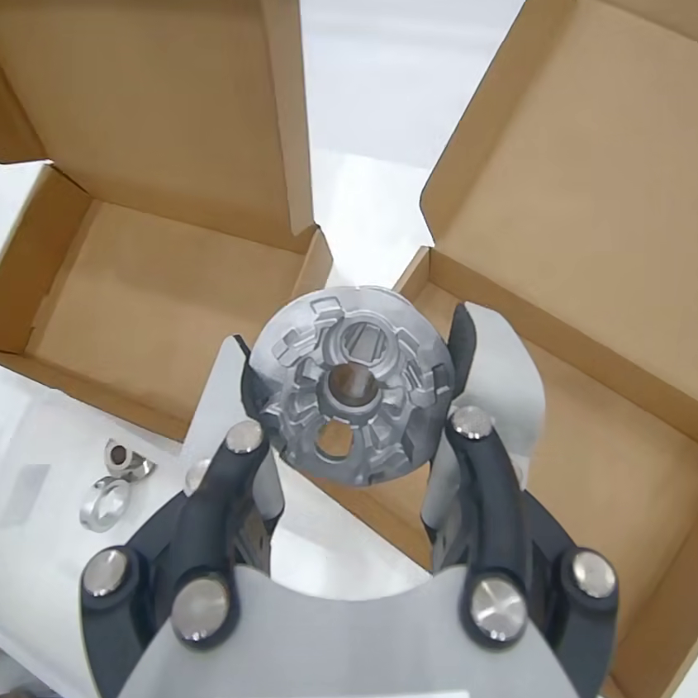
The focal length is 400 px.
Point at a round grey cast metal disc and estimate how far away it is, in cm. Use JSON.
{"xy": [356, 372], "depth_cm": 11.7}
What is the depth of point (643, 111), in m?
0.27
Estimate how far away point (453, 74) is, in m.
0.45
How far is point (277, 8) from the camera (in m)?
0.20
